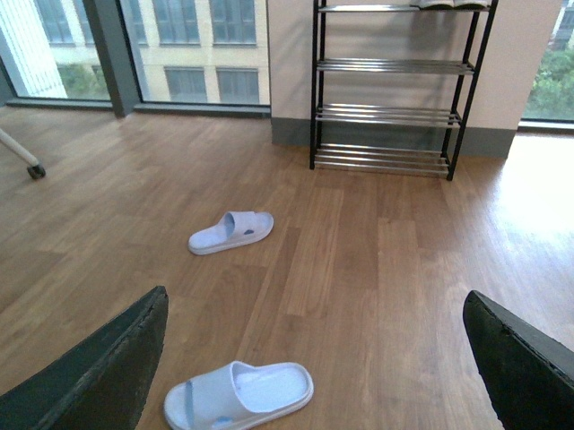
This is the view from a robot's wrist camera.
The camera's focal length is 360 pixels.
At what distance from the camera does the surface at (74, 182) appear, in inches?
I'd estimate 47.9 inches.

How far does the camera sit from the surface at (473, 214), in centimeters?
I'd estimate 103.1 centimeters.

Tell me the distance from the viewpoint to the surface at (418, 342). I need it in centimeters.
Its depth is about 67.2 centimeters.

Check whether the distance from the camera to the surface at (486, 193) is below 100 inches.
yes

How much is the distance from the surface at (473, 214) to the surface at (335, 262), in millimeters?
About 472 millimeters, straight-line.

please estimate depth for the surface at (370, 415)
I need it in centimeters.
That's 56.1 centimeters.

